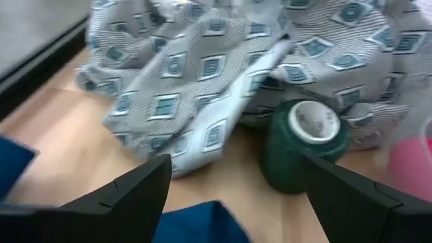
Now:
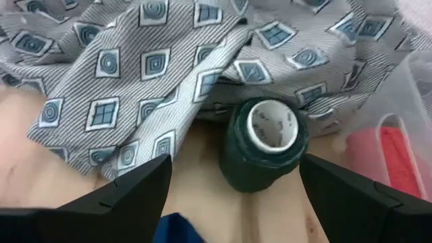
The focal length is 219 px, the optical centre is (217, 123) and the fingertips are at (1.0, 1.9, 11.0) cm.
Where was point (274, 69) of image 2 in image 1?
[315, 70]
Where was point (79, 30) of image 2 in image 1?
[155, 41]
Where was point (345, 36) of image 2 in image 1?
[381, 44]
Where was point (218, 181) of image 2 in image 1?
[259, 181]
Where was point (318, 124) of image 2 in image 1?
[357, 132]
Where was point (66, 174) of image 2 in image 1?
[125, 160]
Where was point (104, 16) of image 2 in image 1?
[172, 32]
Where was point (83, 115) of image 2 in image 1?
[148, 106]
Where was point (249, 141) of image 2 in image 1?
[292, 132]
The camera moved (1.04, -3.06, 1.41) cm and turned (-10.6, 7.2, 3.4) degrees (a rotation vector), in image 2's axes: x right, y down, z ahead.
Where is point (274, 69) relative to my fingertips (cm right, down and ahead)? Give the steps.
Same point in image 1: (315, 70)
Lens distortion: small
With the camera's turn undone = (315, 70) rotated by (10.6, -7.2, -3.4) degrees = (284, 23)
Disparity in y = 23 - 69 = -46 px
Pixels from centre = 23 - 123 = -100 px
Depth = (focal length * move down - pixels from centre * move ahead) / disparity = (219 * (-3.06) - (-100) * 1.41) / (-46) = (-670.14 - (-141)) / (-46) = -529.14 / (-46) = 11.5 cm
Right of the camera = (x - centre x) * depth / focal length = (274 - 217) * 11.5 / 219 = 3.0 cm
Down from the camera = (y - centre y) * depth / focal length = (69 - 123) * 11.5 / 219 = -2.8 cm
Offset = (right, down, depth) - fingertips = (3.0, -2.8, 11.5) - (1.0, 1.9, 11.0) = (2.0, -4.7, 0.5) cm
Would closing now pinch that exact spot? no
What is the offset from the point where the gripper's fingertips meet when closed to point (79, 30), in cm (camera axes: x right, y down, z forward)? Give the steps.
Same point in image 1: (155, 41)
Lens distortion: small
With the camera's turn undone = (155, 41) rotated by (10.6, -7.2, -3.4) degrees = (109, -9)
Disparity in y = -9 - 30 = -39 px
Pixels from centre = -9 - 123 = -132 px
Depth = (focal length * move down - pixels from centre * move ahead) / disparity = (219 * (-3.06) - (-132) * 1.41) / (-39) = (-670.14 - (-186.12)) / (-39) = -484.02 / (-39) = 12.4 cm
Right of the camera = (x - centre x) * depth / focal length = (79 - 217) * 12.4 / 219 = -7.8 cm
Down from the camera = (y - centre y) * depth / focal length = (30 - 123) * 12.4 / 219 = -5.3 cm
Offset = (right, down, depth) - fingertips = (-7.8, -5.3, 12.4) - (1.0, 1.9, 11.0) = (-8.8, -7.2, 1.4) cm
Would closing now pinch that exact spot? no
